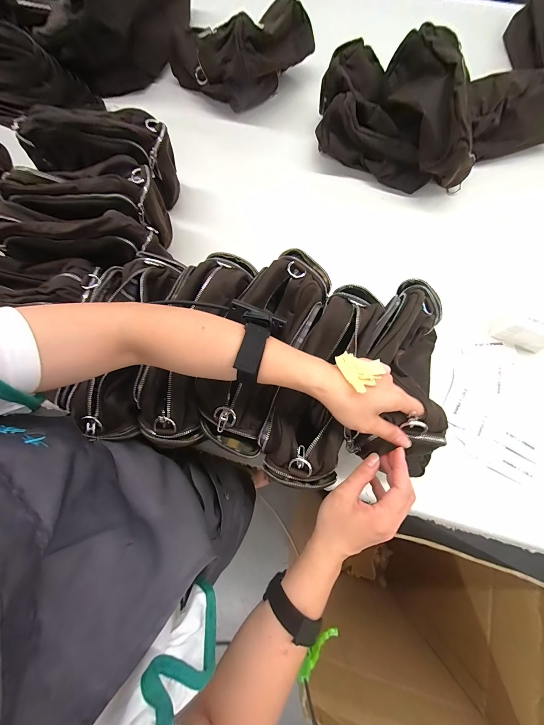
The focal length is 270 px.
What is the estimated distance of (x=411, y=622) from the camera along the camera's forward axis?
2.792ft

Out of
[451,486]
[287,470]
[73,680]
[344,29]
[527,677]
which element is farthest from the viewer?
[344,29]

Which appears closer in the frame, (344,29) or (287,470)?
(287,470)

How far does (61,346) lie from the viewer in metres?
0.21

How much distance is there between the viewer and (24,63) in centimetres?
60.3

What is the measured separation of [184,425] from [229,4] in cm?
123.3

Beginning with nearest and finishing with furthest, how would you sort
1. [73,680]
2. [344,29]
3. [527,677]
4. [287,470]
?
[73,680], [287,470], [527,677], [344,29]

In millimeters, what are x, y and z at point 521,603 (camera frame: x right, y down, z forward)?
(504, 487, 546)

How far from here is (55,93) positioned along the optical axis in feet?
2.13

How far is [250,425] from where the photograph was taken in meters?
0.34

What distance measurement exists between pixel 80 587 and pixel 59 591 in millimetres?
14

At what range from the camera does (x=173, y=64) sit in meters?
0.69

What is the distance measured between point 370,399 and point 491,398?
33.5cm

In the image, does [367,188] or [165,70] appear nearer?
[367,188]

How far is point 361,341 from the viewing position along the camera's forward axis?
0.34 metres

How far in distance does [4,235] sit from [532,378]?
2.964 ft

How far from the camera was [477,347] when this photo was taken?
0.49 meters

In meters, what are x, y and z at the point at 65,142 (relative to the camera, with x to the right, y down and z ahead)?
(-0.380, -0.405, 0.497)

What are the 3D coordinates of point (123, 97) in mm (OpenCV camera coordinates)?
(-387, -690, 703)

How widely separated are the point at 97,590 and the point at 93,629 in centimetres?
2.1

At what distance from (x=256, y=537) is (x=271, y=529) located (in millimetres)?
67

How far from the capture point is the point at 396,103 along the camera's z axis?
0.53 m

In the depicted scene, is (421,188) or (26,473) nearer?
(26,473)
